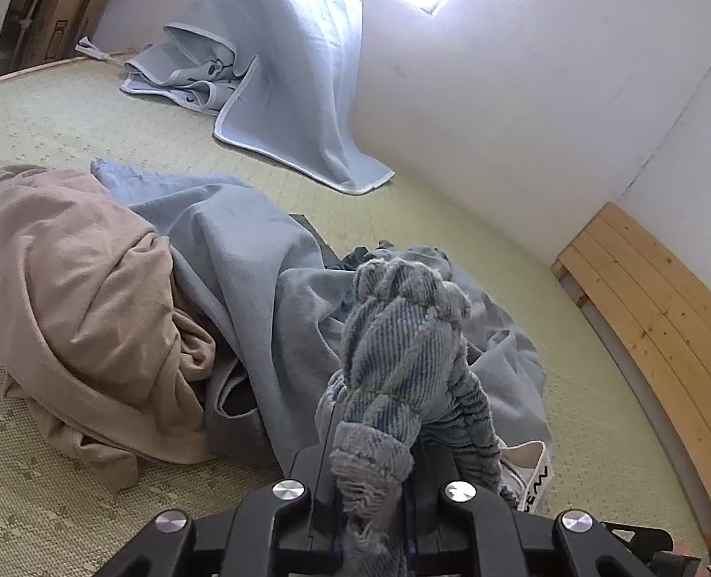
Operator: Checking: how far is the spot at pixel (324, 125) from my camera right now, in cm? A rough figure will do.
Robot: ~85 centimetres
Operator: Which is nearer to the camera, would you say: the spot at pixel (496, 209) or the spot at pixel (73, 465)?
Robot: the spot at pixel (73, 465)
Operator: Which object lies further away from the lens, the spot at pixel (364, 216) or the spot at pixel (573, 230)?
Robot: the spot at pixel (573, 230)
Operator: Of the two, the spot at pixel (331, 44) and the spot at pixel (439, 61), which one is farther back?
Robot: the spot at pixel (439, 61)
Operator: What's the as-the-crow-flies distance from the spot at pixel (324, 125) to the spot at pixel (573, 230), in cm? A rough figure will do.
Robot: ~126 centimetres
